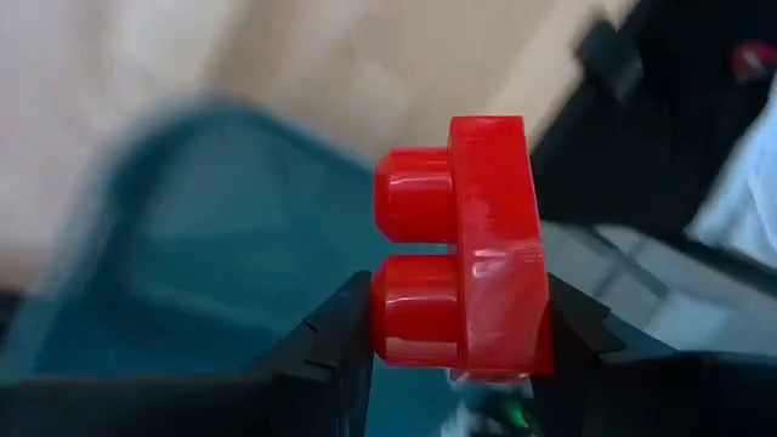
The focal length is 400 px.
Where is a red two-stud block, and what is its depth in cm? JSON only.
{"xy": [459, 302], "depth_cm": 8.0}
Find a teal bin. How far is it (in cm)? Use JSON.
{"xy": [227, 223], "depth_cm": 21.4}
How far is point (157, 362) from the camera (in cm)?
19.6
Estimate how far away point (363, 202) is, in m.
0.239
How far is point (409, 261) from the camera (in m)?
0.088
